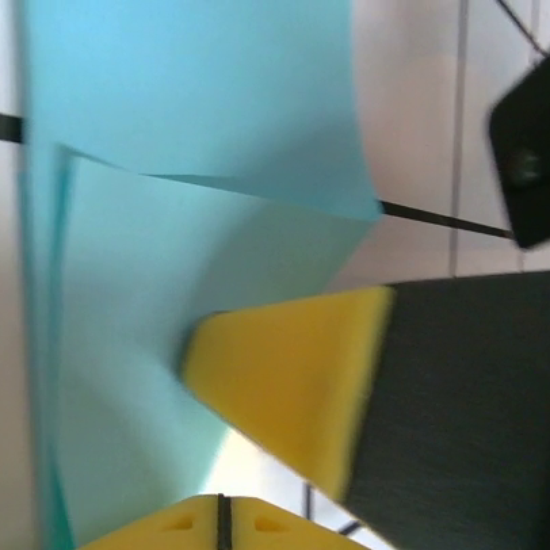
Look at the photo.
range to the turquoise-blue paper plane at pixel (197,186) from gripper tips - 0.066 m
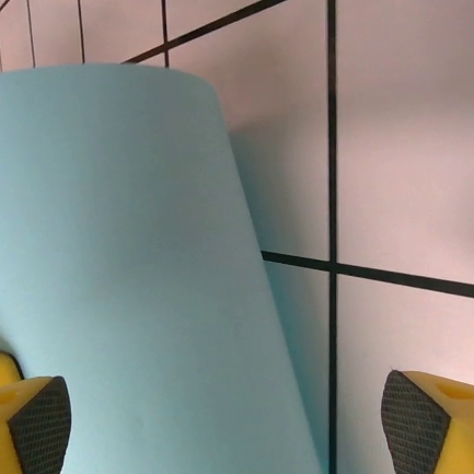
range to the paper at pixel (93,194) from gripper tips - 0.069 m
